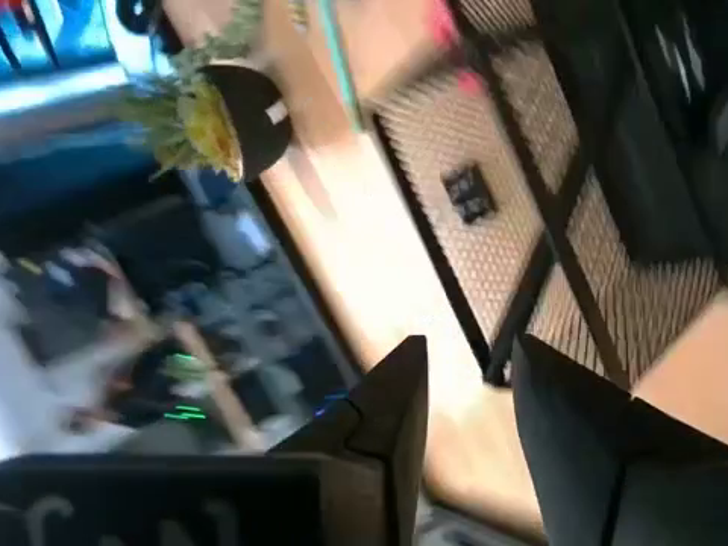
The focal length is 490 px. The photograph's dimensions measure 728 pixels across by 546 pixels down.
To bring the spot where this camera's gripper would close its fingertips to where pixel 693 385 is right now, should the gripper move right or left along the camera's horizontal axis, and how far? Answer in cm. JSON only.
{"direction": "right", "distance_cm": 13.2}

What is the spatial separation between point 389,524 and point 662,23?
0.600 ft

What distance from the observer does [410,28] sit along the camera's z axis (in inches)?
10.56

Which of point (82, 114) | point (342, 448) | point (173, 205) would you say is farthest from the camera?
point (82, 114)

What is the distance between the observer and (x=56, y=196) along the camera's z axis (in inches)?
144.55

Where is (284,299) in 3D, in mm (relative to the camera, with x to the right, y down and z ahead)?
(-514, 175, 3306)

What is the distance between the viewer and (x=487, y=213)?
27.9 cm

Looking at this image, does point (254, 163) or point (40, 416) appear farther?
point (40, 416)

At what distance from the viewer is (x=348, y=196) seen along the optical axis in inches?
16.51

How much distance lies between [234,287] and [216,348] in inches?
16.76

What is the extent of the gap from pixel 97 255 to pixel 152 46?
3.058 metres

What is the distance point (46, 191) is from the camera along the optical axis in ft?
12.113

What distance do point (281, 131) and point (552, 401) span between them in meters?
0.401

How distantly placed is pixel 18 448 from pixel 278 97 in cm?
355.7

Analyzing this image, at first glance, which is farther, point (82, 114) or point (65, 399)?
point (82, 114)

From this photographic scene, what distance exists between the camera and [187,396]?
122.43 inches

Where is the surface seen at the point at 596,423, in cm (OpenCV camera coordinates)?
(3.2, 2.1, 6.4)

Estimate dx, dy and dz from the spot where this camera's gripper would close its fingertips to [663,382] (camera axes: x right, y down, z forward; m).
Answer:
(0.126, 0.034, 0.118)

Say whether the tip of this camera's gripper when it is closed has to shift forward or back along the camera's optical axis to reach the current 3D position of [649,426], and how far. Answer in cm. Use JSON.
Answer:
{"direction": "back", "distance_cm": 4.4}

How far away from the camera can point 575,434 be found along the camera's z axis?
0.212 ft

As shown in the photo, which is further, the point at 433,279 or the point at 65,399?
the point at 65,399

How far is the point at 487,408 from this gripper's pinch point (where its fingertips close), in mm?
299

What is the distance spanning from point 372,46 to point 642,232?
0.644 feet

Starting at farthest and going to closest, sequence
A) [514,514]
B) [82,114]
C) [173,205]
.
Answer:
[82,114]
[173,205]
[514,514]

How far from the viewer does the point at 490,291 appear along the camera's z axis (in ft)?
1.022

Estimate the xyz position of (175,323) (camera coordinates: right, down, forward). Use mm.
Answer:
(-1169, 318, 3193)

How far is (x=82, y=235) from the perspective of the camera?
3.510 metres
